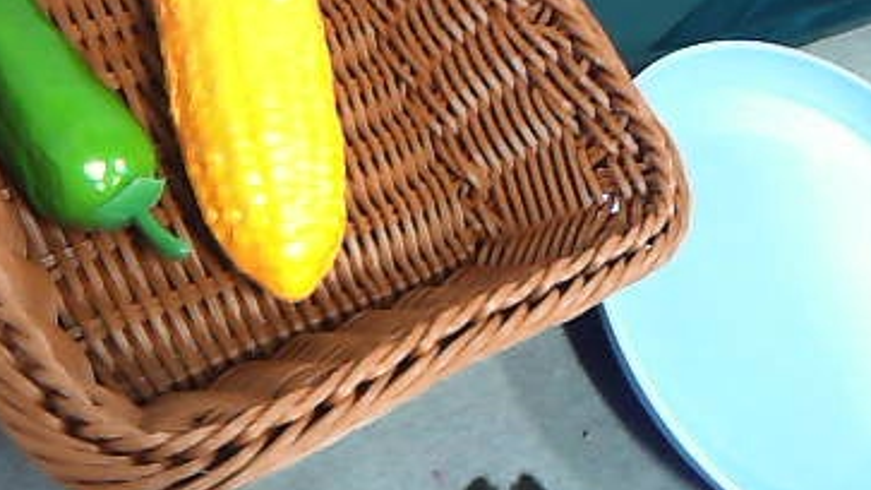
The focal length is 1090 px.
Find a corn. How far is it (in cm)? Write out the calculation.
Location: (245, 63)
Edges: (167, 82), (328, 56)
Span in pixels = √((328 - 167)² + (82 - 56)²) = 163 px
Actual span ≈ 4.3 cm
Depth = focal length · actual span / span in pixels = 1090 · 4.3 / 163 = 28.8 cm
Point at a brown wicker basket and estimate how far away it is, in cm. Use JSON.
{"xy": [461, 73], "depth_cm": 34.7}
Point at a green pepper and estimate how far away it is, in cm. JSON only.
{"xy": [8, 49], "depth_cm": 27.2}
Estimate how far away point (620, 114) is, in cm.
32.4
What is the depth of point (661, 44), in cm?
43.2
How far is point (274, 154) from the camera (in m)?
0.280
